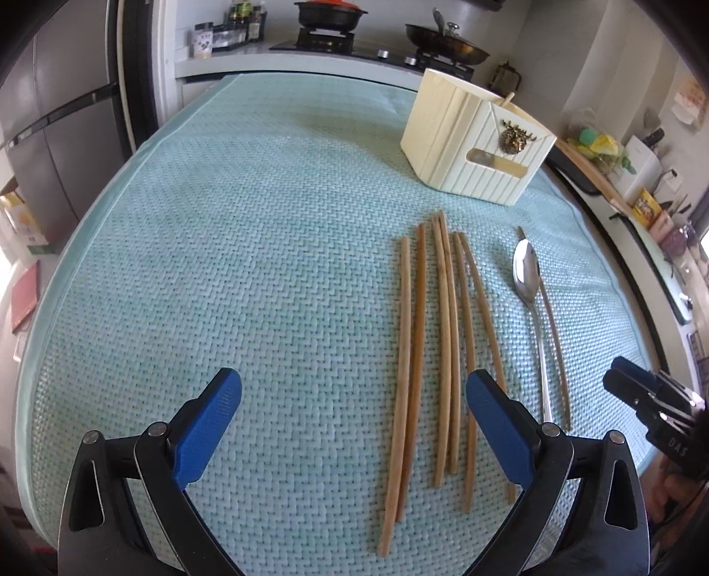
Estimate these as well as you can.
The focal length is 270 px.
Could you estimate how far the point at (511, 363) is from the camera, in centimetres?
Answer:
The depth is 17.7 cm.
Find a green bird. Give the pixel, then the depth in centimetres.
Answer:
I don't see the green bird anywhere in the frame.
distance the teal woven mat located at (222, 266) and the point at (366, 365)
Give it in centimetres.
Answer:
~12.1 cm
